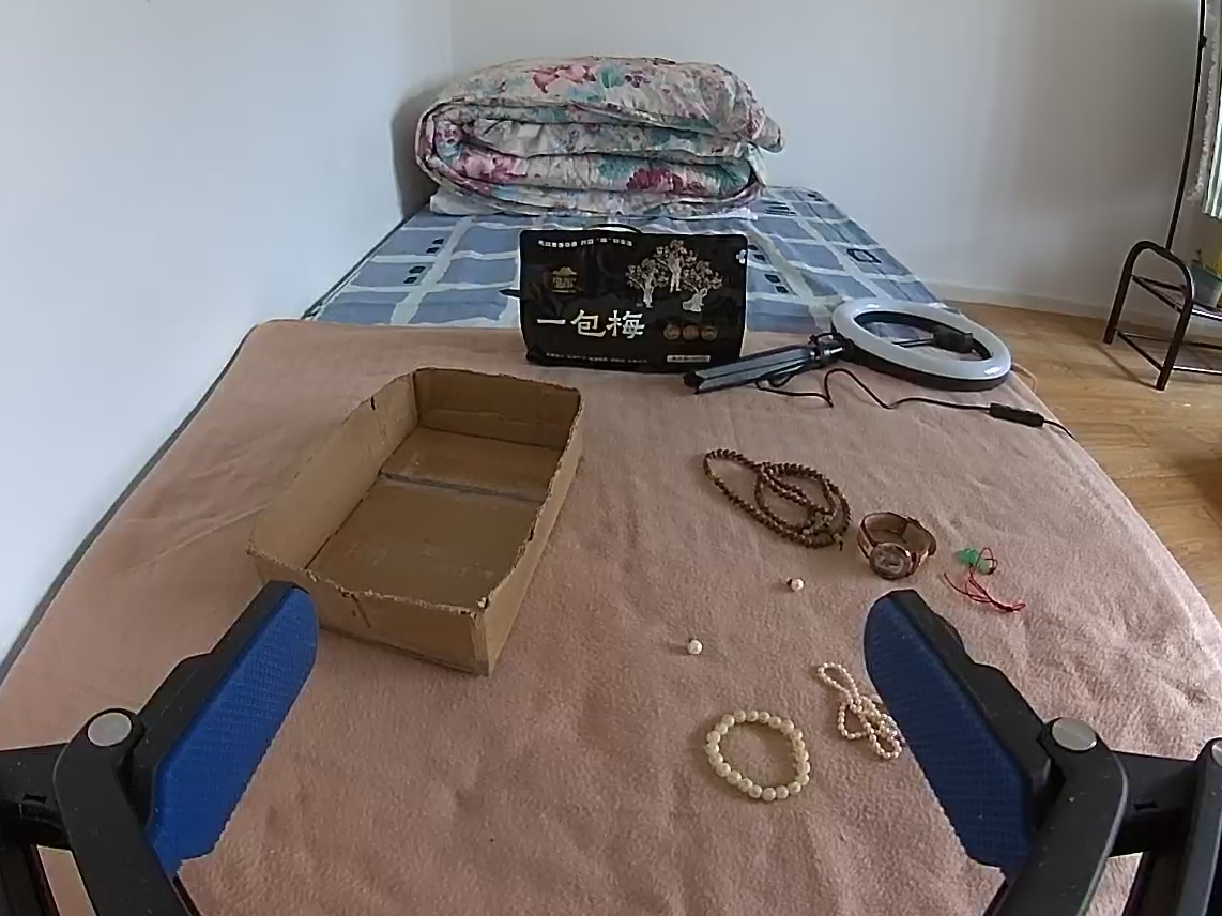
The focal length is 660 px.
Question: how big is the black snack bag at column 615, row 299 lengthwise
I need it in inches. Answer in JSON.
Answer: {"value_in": 9.3}

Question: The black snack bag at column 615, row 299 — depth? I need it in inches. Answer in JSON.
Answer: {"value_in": 26.8}

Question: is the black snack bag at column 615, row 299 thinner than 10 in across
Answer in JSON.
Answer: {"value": true}

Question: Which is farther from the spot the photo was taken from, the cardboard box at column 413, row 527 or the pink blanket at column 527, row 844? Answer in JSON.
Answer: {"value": "cardboard box"}

